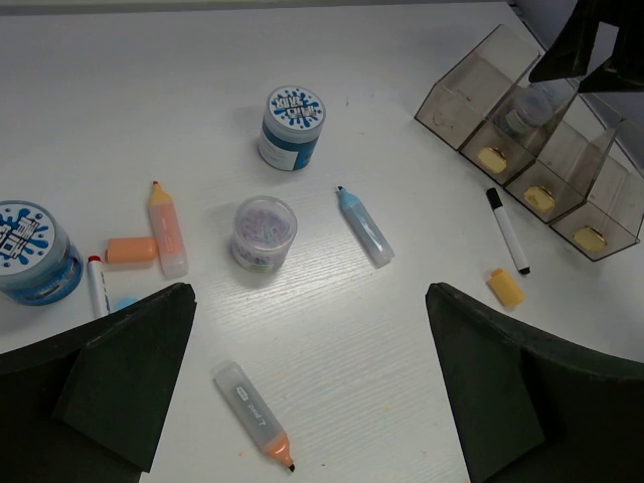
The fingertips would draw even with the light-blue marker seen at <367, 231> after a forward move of 0.206 m.
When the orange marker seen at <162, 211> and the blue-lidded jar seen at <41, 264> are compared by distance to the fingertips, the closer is the blue-lidded jar.
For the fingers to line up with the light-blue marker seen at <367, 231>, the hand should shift 0.054 m to the right.
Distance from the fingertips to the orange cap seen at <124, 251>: 0.266 m.
